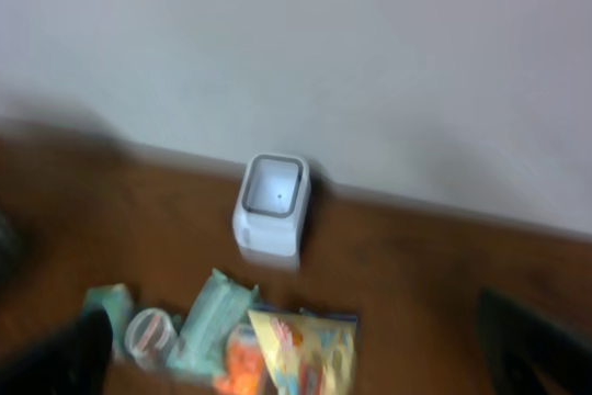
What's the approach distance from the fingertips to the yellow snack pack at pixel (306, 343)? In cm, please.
18.2
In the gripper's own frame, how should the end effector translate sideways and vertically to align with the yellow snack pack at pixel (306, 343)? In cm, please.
2.2 to the right and 20.2 down
